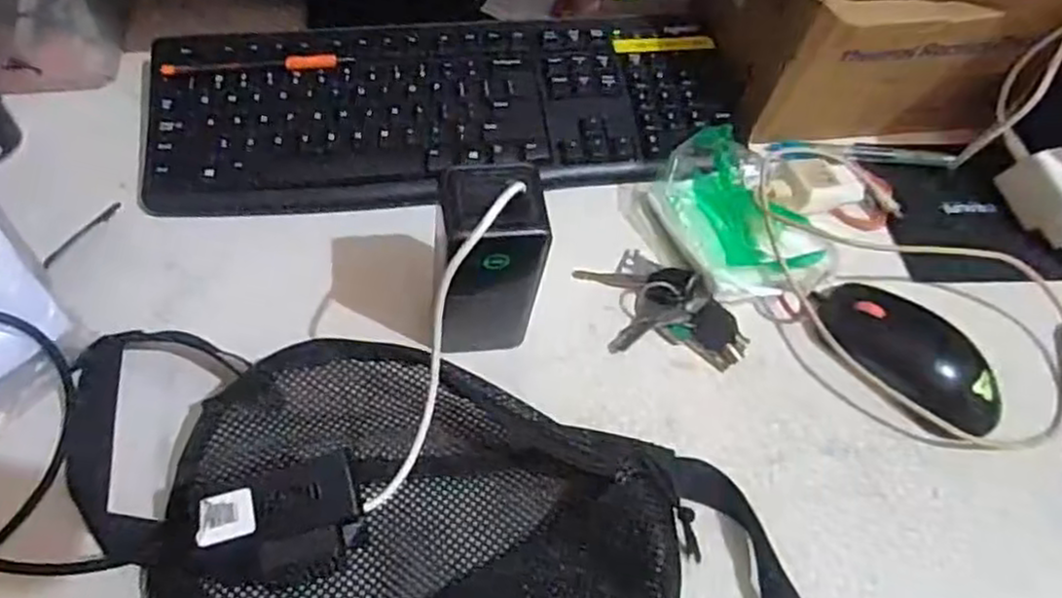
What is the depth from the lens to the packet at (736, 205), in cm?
48.9
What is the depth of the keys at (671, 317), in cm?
46.2
